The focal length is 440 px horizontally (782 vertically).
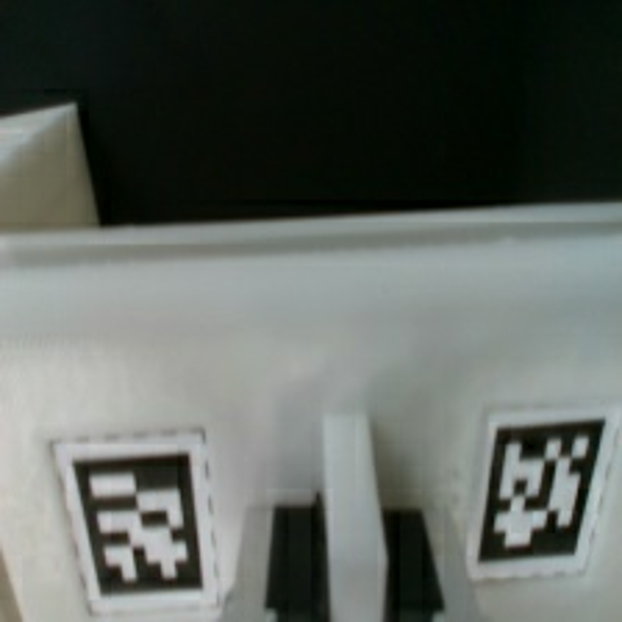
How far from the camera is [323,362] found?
0.067m

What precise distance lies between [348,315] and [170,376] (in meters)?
0.028

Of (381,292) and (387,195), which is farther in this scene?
(387,195)

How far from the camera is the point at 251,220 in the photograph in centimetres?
12.3

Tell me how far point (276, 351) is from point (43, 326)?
3.4 centimetres

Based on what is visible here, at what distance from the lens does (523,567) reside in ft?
0.265

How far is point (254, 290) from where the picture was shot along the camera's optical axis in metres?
0.064

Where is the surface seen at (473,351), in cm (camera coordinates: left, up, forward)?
(-2.4, -0.4, 6.7)

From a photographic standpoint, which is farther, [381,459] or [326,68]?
[326,68]

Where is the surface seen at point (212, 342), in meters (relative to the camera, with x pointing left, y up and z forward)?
(0.016, -0.003, 0.066)

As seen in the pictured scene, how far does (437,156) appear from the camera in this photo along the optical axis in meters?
0.116

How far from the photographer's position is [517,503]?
0.251 ft

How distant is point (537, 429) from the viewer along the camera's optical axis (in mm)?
72

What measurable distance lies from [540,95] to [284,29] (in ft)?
0.213

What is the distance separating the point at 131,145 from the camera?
0.118 m

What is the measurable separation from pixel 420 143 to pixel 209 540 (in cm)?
7.6

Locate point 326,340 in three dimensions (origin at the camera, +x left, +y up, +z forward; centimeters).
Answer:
(-0.2, -0.3, 6.6)

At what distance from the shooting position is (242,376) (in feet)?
0.223

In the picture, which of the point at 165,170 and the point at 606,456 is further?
the point at 165,170

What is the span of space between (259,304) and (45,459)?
0.039 m
